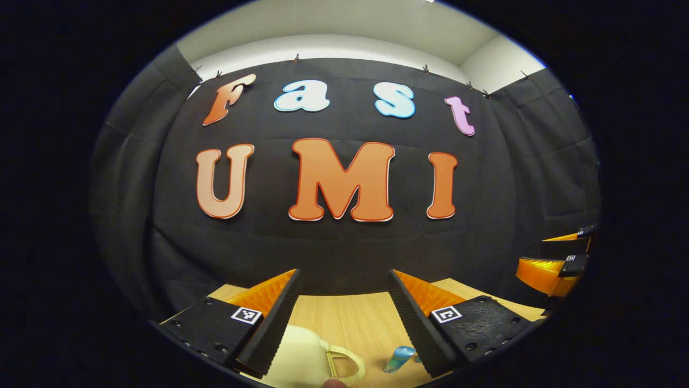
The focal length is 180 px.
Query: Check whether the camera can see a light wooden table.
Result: yep
